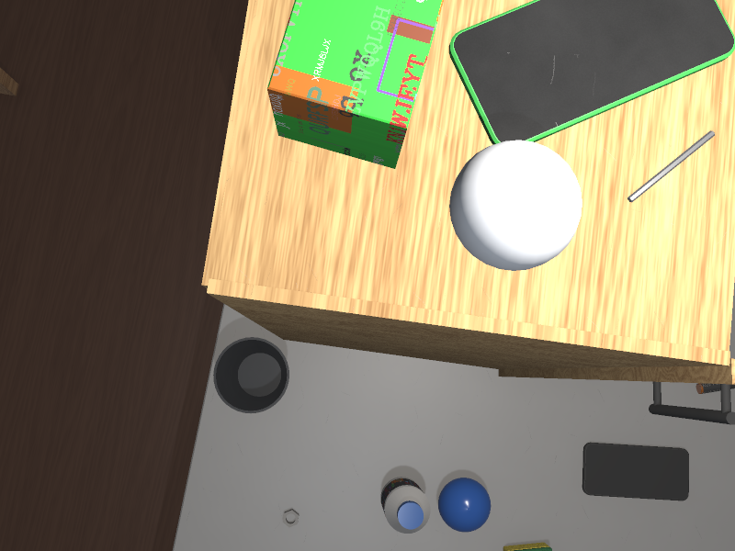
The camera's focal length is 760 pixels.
From the lens, the ball @ <464, 504> is about 93.6 cm away.
distance from pixel <243, 344> to the bottle @ <405, 505> is roughly 27.3 cm
The distance between the lens and pixel <586, 505> is 100.7 cm.
